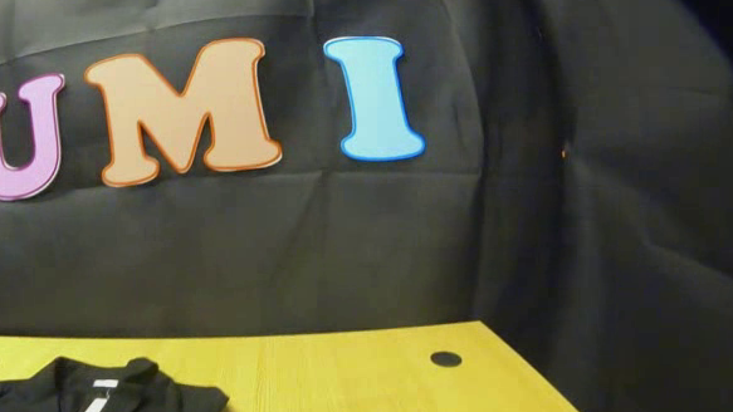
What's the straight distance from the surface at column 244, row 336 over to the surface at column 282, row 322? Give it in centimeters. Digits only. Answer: 8.5
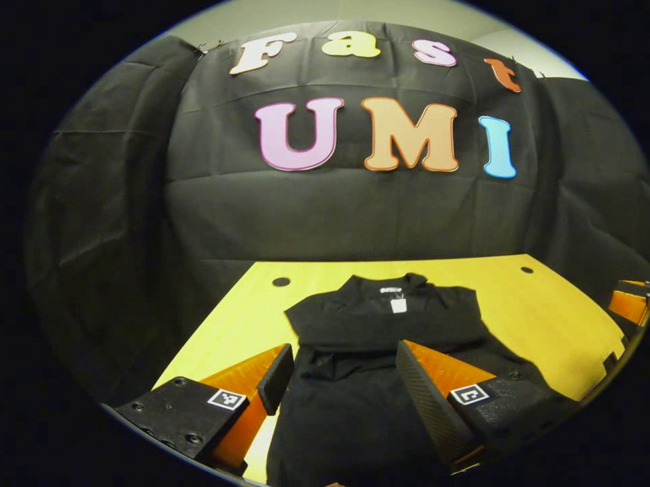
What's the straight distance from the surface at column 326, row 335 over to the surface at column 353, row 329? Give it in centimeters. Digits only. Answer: 4.9
